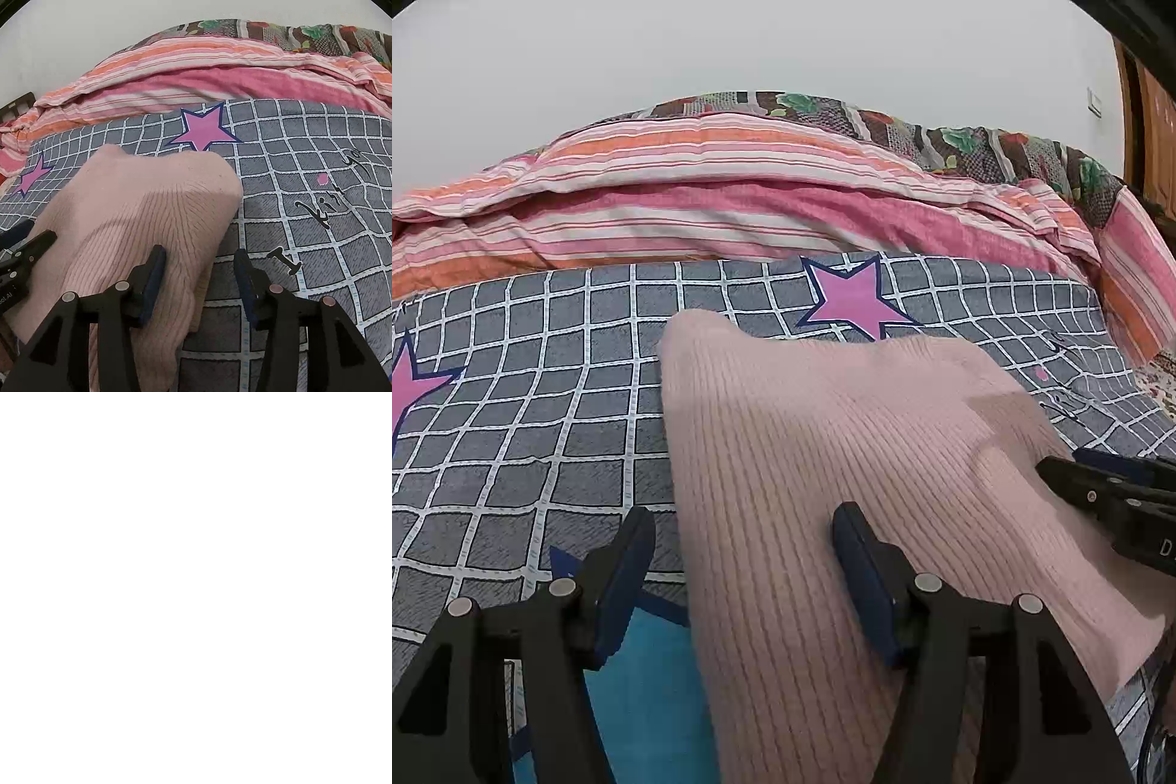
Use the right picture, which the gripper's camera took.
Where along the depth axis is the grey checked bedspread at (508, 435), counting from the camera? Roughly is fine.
About 0.19 m.
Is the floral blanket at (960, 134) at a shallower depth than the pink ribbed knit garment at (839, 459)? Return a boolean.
False
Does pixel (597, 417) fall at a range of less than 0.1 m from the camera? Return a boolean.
False
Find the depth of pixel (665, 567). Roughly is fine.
About 0.13 m.
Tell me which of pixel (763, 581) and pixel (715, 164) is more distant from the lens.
Pixel (715, 164).
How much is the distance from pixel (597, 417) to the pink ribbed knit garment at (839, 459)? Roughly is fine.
About 0.16 m.
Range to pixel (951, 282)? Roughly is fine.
About 0.37 m.
